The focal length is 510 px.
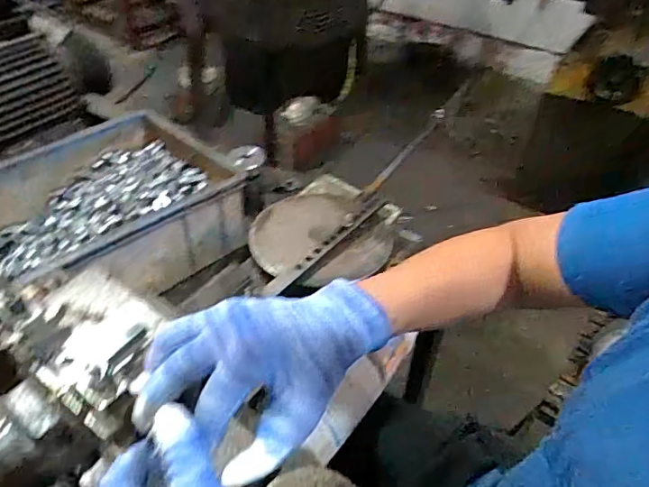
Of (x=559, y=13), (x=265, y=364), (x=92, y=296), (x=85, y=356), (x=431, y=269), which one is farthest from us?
(x=559, y=13)

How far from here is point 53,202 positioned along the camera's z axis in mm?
864

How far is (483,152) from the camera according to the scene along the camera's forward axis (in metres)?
2.656

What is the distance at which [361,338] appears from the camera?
33.0 centimetres

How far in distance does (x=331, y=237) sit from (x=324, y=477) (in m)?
0.321

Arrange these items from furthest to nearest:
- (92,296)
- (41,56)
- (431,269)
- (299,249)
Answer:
(41,56)
(299,249)
(92,296)
(431,269)

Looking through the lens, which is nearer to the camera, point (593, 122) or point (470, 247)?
point (470, 247)

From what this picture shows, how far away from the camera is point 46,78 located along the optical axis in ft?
3.025

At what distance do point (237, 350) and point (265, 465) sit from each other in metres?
0.063

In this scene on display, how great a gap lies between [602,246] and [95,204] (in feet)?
2.453

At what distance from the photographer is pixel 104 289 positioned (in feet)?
1.757

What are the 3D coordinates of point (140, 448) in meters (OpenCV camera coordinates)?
(-0.101, 0.112, 0.277)

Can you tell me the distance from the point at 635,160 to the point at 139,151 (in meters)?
1.745

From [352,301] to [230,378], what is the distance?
0.100m

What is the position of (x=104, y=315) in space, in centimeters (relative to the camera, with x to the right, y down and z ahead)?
(-22.4, 7.3, 51.3)

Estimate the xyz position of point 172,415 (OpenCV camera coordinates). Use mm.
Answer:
(-85, 96, 283)

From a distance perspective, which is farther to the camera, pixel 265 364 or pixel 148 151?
pixel 148 151

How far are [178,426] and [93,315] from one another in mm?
279

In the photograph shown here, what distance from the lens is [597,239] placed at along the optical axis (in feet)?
1.210

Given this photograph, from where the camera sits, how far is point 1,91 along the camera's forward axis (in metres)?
0.868

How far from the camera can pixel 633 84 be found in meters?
1.598

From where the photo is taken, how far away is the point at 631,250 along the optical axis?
13.78 inches

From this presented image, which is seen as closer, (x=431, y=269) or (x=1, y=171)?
(x=431, y=269)
